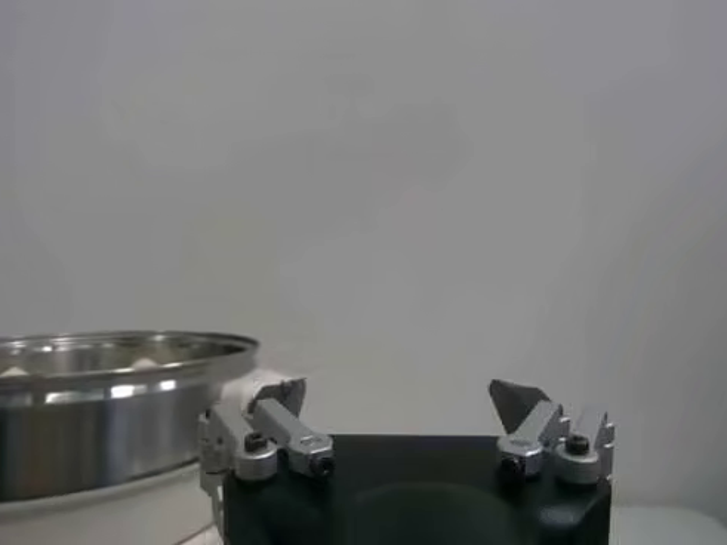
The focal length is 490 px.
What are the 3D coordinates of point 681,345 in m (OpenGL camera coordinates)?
(0.384, -0.088, -0.576)

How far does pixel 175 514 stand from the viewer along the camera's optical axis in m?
0.328

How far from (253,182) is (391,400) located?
0.322m

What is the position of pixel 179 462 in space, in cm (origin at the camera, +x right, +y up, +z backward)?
(-12.2, -12.6, -32.7)

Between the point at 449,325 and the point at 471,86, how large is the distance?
28.6cm

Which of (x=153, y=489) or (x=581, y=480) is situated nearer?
(x=581, y=480)

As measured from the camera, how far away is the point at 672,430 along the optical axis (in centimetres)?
58.0

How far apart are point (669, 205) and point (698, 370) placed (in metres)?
0.202

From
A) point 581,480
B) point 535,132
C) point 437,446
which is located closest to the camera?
point 581,480

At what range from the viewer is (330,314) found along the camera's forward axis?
0.617 metres

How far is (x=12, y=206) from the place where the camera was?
0.630 metres

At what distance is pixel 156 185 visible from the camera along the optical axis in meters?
0.610

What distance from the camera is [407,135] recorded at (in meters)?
0.583

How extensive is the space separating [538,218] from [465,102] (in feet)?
0.534

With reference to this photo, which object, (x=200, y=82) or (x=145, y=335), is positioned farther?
(x=200, y=82)

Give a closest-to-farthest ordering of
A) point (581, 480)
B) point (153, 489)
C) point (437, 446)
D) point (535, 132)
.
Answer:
1. point (581, 480)
2. point (437, 446)
3. point (153, 489)
4. point (535, 132)

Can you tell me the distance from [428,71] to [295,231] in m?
0.246

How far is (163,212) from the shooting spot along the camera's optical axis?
2.013 feet

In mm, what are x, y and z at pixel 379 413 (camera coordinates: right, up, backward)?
(21, -181, -628)

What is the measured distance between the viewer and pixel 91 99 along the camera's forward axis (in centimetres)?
60.4

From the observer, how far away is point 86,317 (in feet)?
2.075

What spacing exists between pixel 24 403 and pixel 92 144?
17.18 inches

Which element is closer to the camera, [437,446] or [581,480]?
[581,480]
